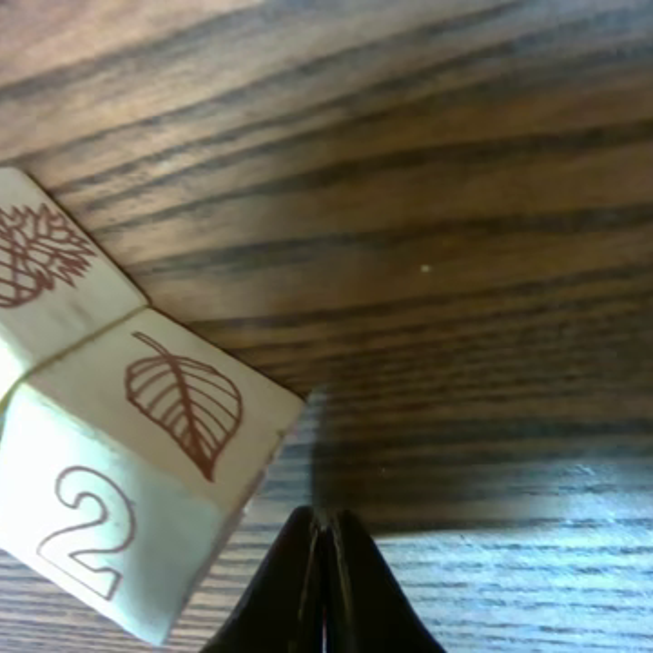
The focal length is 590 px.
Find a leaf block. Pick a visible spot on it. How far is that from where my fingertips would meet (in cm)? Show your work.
Where the fingertips would meet: pixel (319, 540), depth ≈ 9.5 cm
Leaf block: pixel (138, 474), depth ≈ 6.9 cm
Forward = object depth - fingertip depth = 6.9 - 9.5 = -2.6 cm
Right of the fingertips ≈ -2.1 cm
Down from the fingertips ≈ -1.7 cm
Total distance = √(forward² + right² + down²) = √((-2.6)² + (-2.1)² + (-1.7)²) = 3.7 cm
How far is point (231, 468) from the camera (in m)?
0.07
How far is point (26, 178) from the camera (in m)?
0.09
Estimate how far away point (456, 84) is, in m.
0.07
